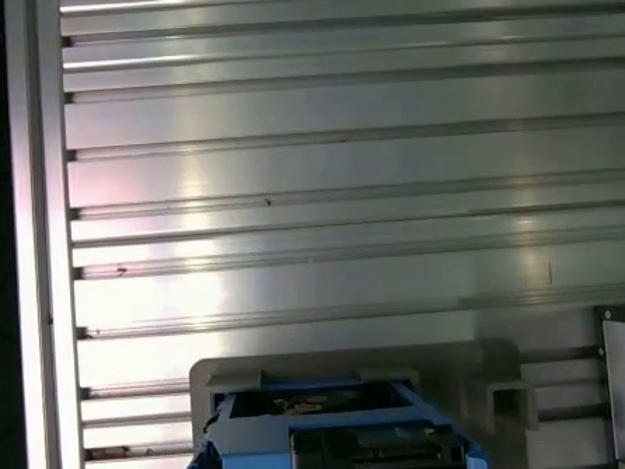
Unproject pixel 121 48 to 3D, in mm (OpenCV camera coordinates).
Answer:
(-132, -128, 377)

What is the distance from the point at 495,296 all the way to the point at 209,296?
193 millimetres

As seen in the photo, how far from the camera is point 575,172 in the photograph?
1.286ft

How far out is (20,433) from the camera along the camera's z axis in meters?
1.122

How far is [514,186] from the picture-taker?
38.8 centimetres

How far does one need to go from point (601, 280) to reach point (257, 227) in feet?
0.783

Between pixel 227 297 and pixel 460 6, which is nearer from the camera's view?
pixel 227 297

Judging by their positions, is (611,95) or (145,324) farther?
(611,95)

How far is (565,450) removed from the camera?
0.376 metres

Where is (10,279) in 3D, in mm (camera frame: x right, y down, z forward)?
(-639, 95, 1139)

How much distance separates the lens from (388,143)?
0.384 metres

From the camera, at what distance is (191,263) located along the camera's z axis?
370mm

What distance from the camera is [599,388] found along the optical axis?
381mm

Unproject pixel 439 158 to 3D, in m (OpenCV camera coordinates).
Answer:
(0.087, -0.052, 0.386)

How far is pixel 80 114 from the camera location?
1.217 ft

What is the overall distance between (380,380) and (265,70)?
218 mm

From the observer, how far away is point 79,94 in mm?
374

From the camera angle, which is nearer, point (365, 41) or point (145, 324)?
point (145, 324)

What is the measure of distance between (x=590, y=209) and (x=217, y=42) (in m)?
0.282

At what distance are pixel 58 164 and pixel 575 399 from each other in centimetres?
38.4

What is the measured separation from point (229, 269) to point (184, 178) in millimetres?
69
